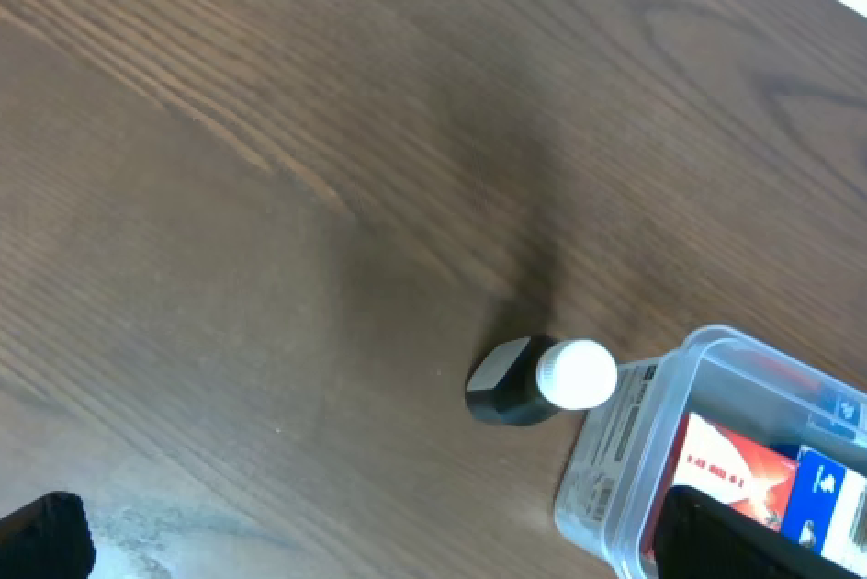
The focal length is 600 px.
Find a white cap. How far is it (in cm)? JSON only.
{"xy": [577, 364], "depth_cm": 25.7}
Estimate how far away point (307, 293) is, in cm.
36.2
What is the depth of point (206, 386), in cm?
34.6
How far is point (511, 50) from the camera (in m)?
0.41
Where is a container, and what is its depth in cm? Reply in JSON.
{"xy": [728, 379], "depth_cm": 31.9}
